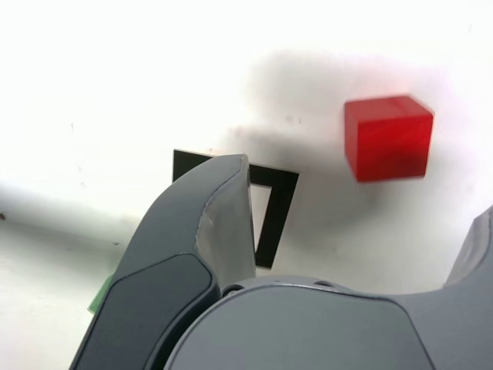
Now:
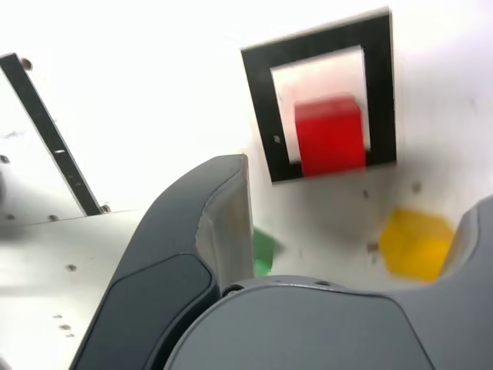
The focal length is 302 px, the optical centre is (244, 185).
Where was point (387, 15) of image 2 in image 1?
[295, 175]
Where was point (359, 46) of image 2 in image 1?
[268, 186]
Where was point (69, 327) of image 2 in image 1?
out of view
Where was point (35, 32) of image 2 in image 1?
out of view
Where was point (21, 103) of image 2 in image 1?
out of view
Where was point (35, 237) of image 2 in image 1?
out of view
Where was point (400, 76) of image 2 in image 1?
[291, 216]
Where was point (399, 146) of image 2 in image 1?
[276, 258]
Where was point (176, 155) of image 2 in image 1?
[89, 201]
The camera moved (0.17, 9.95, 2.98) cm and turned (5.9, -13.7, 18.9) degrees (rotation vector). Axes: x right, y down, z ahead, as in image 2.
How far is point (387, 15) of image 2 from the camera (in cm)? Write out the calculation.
Match in image 1: (295, 175)
Lens distortion: small
With the camera's turn undone = (295, 175) rotated by (-5.9, 13.7, -18.9) degrees = (371, 177)
Shift in y = 177 - 15 = 162 px
Pixels from centre = 177 - 185 = -8 px
Depth = (focal length · move down - pixels from centre · move ahead) / shift = (302 · 9.95 - (-8) · 2.98) / 162 = (3004.9 - (-23.84)) / 162 = 3028.74 / 162 = 18.7 cm
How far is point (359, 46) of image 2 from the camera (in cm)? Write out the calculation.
Match in image 1: (268, 186)
Lens distortion: small
With the camera's turn undone = (268, 186) rotated by (-5.9, 13.7, -18.9) degrees = (347, 197)
Shift in y = 197 - 46 = 151 px
Pixels from centre = 197 - 185 = 12 px
Depth = (focal length · move down - pixels from centre · move ahead) / shift = (302 · 9.95 - 12 · 2.98) / 151 = (3004.9 - 35.76) / 151 = 2969.14 / 151 = 19.7 cm
